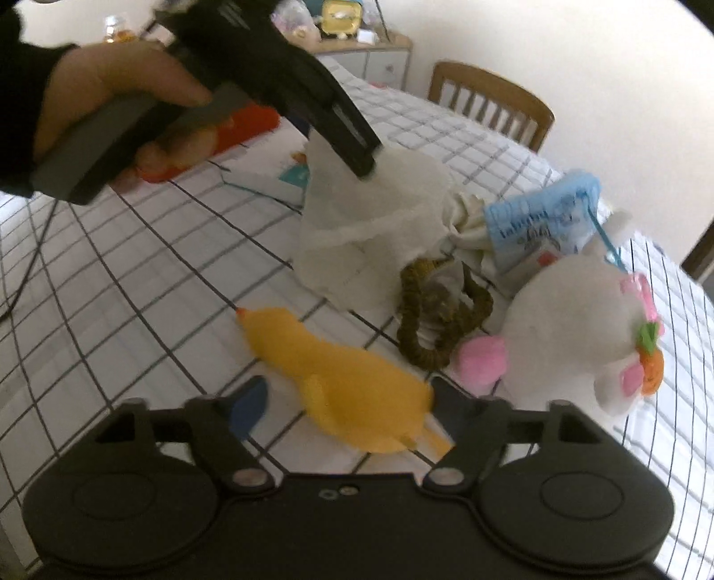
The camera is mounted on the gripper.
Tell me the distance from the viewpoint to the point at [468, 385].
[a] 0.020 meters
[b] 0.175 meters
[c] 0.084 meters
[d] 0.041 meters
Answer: b
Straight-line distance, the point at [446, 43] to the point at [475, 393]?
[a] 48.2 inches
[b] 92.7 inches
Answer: a
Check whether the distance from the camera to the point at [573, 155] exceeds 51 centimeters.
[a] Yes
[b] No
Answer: a
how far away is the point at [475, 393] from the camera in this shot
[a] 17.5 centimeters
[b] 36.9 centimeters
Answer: a
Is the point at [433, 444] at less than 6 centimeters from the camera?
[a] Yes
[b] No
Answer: b
